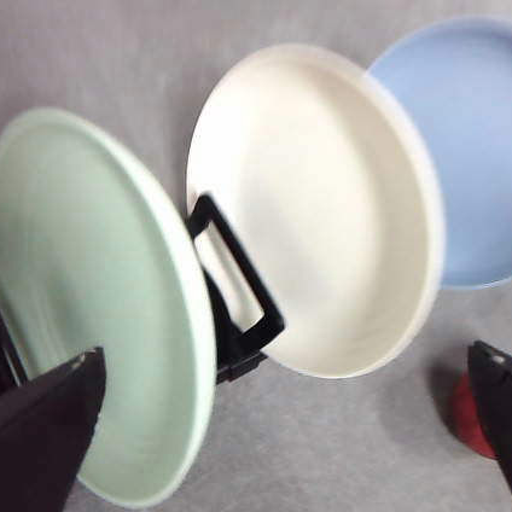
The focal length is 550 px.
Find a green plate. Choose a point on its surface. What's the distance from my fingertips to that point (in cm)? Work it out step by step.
Where the fingertips would meet: at (287, 362), depth ≈ 13.3 cm
Green plate: at (92, 263), depth ≈ 29.1 cm
Ahead = object depth − fingertip depth = 29.1 − 13.3 = 15.8 cm
Right of the fingertips ≈ -10.4 cm
Down from the fingertips ≈ -2.0 cm
Distance = √(ahead² + right² + down²) = √(15.8² + (-10.4)² + (-2.0)²) = 19.0 cm
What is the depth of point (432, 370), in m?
0.445
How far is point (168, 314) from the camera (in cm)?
25.2
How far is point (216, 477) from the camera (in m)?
0.359
